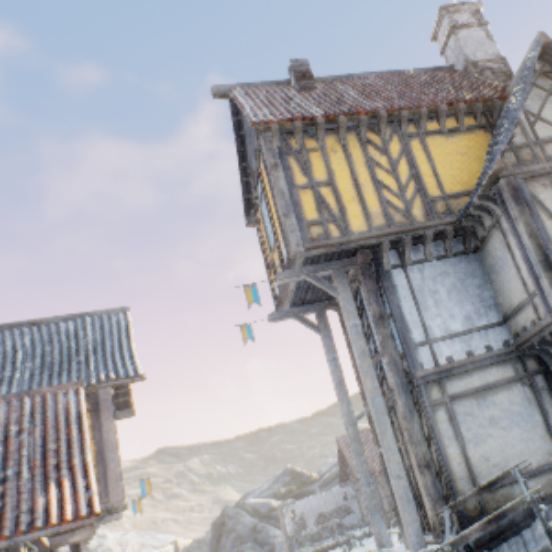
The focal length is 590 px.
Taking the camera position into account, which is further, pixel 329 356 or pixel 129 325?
pixel 129 325

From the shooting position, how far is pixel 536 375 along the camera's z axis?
476 inches

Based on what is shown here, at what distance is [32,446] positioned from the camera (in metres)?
13.1

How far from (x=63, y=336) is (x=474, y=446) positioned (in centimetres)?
1333

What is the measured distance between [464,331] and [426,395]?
168 cm

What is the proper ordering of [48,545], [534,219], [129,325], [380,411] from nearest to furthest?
1. [534,219]
2. [380,411]
3. [48,545]
4. [129,325]

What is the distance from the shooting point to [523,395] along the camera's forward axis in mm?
11911

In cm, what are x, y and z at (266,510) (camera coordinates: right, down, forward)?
(-12, 1977, 5379)

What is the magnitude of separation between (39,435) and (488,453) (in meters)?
9.03

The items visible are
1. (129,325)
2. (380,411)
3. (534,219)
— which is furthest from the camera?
(129,325)

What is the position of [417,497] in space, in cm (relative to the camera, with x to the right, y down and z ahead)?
(324, 488, 1325)

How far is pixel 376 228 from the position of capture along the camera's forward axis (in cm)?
1249

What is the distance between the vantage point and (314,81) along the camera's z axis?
51.4ft

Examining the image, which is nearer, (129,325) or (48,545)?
(48,545)

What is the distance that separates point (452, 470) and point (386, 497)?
29.7m

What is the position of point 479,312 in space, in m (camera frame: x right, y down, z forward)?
(4.55, 0.80, 12.54)

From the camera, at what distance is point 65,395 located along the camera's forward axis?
14560 mm

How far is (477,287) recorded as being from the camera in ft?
41.9

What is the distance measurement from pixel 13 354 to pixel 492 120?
15102mm

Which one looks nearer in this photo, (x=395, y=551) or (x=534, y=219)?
(x=534, y=219)

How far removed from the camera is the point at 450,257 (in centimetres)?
1298

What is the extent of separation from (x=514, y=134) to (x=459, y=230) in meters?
2.72

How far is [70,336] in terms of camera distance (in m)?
19.9
